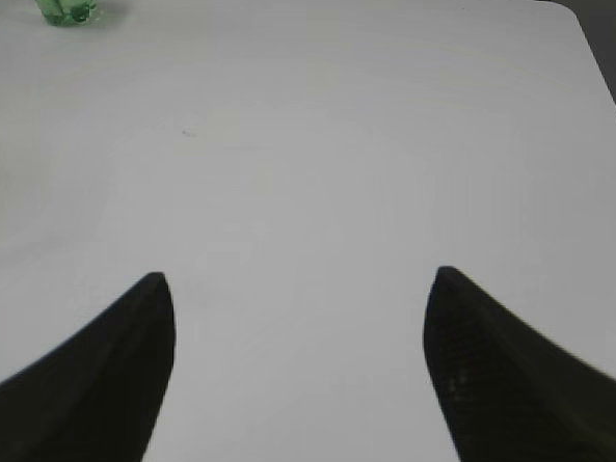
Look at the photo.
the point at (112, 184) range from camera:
40.1 cm
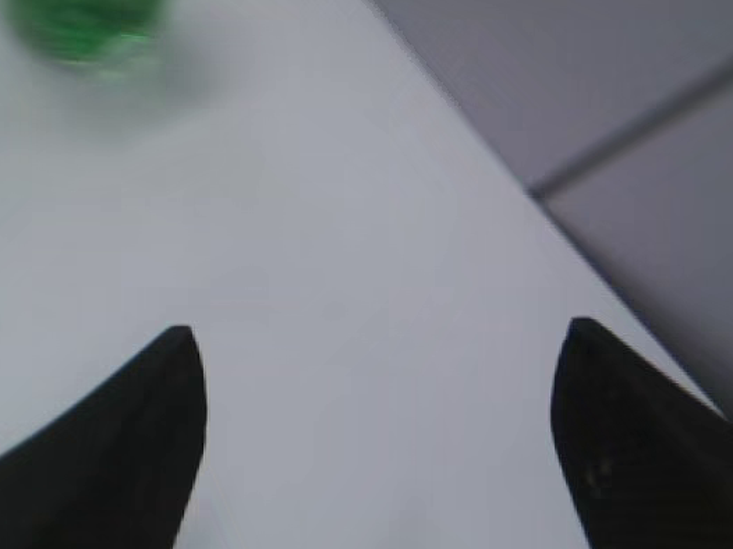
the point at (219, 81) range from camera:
25.8 cm
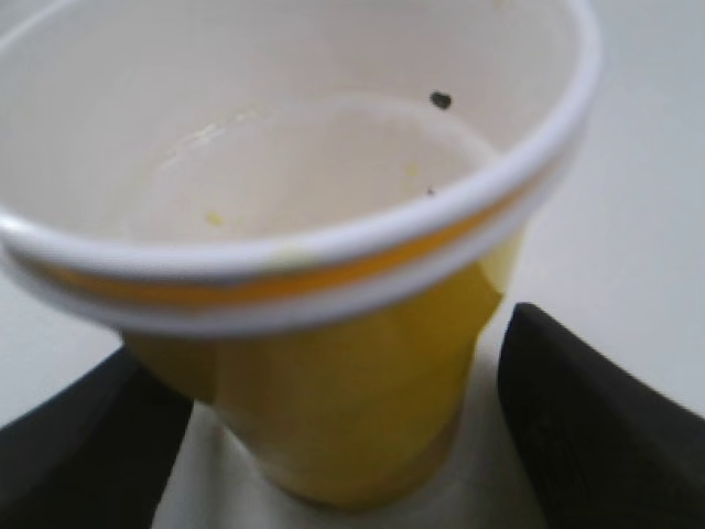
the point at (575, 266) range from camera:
13.4 cm
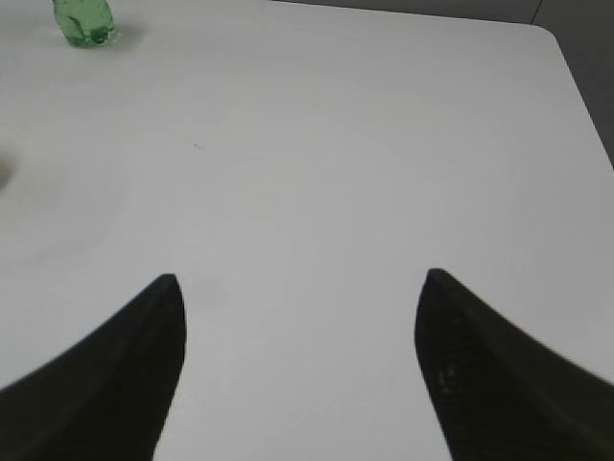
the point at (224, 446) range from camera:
28.2 cm
